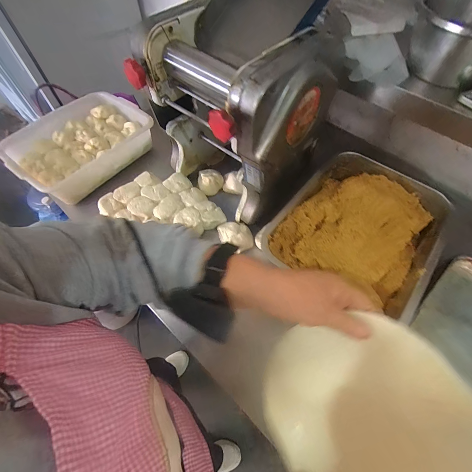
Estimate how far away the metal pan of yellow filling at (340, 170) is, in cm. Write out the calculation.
Endpoints: (257, 233), (418, 305)
Physical size ~ 35.7 cm
Apparent size = sqrt((418 - 257)**2 + (305 - 233)**2) = 176 px
Focal length ~ 250 px
Distance = focal length * physical size / apparent size = 250 * 35.7 / 176 = 50.7 cm
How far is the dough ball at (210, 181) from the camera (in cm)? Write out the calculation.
Endpoints: (209, 169), (209, 196)
Physical size ~ 7.6 cm
Apparent size = 196 - 169 = 27 px
Distance = focal length * physical size / apparent size = 250 * 7.6 / 27 = 70.4 cm
